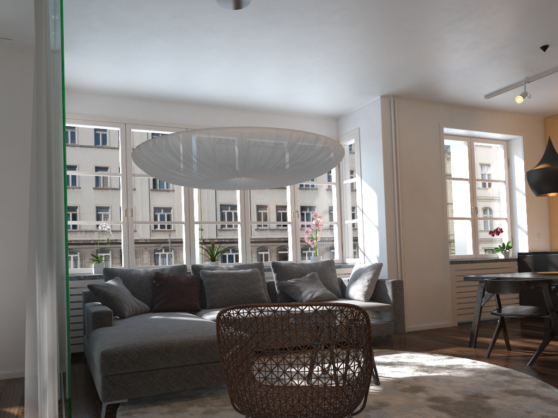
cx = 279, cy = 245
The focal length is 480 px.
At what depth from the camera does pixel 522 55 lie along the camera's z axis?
4.64 metres

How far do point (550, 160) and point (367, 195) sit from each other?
211 cm

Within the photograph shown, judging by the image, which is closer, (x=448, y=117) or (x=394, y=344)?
(x=394, y=344)

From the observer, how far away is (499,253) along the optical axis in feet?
21.5

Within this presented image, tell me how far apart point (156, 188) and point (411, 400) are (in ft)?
191

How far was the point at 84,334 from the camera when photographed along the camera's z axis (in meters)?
4.57

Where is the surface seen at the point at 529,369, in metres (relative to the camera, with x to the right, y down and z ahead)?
(1.90, 0.94, 3.64)

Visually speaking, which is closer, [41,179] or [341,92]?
[41,179]

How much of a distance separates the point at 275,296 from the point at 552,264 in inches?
139

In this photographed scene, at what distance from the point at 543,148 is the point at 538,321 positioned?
2487 mm

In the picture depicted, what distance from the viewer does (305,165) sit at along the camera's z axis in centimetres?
307

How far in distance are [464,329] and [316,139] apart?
3.84 metres

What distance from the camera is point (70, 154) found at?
57.8 meters

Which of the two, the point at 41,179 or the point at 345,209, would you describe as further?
the point at 345,209

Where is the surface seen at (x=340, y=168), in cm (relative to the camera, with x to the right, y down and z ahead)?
(83, -102, 647)

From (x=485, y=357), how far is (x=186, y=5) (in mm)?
3702

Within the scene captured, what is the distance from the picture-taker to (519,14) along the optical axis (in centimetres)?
385

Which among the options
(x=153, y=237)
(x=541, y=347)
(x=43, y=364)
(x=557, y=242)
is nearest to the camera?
(x=43, y=364)

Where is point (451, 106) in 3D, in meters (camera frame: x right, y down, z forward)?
(2.19, -1.76, 6.13)

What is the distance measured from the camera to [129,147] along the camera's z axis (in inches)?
211

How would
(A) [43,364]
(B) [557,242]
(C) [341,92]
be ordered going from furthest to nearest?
(B) [557,242]
(C) [341,92]
(A) [43,364]

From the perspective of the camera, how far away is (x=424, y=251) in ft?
19.2

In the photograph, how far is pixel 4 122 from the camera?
4.02m
